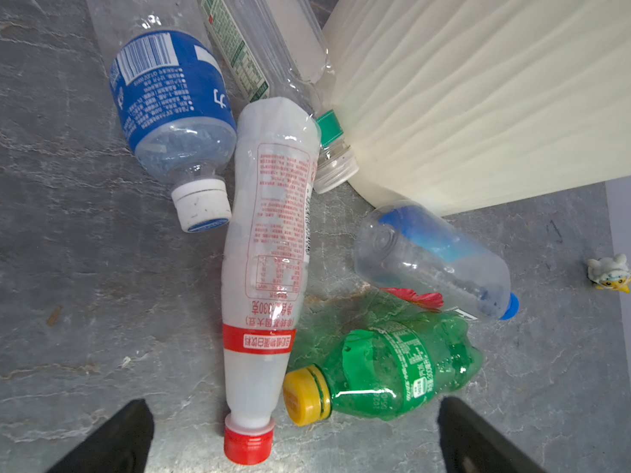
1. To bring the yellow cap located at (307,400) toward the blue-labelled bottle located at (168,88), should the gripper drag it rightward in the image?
no
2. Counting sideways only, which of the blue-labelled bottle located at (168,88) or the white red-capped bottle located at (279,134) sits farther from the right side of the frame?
the blue-labelled bottle
